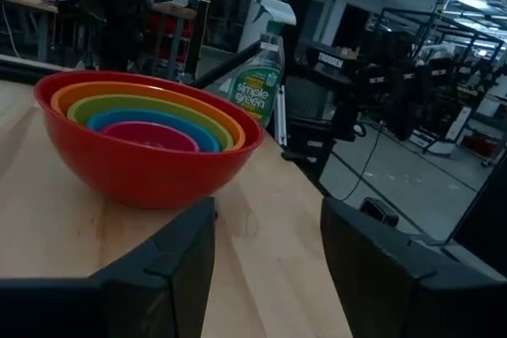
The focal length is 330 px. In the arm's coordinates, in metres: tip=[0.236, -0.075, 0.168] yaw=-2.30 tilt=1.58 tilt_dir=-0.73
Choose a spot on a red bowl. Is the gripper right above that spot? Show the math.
Red bowl: pixel (144, 164)
Where the gripper would land: below the picture
Error right in the picture ≈ -0.082 m
Error up in the picture ≈ 0.184 m
Picture right, in the arm's axes = (cos(yaw), sin(yaw)) = (cos(-2.30), sin(-2.30)) = (-0.666, -0.746)
Picture up, in the arm's axes = (-sin(yaw), cos(yaw)) = (0.746, -0.666)
Move = error right * picture right + error up * picture up = -0.082 * (-0.666, -0.746) + 0.184 * (0.746, -0.666) = (0.192, -0.061) m
Target = tip + move = (0.236, -0.075) + (0.192, -0.061) = (0.428, -0.136) m
Length of the move = sqrt(0.192^2 + (-0.061)^2) = 0.201 m
Lined up (within 0.02 m)? 0.201 >= 0.02, so no
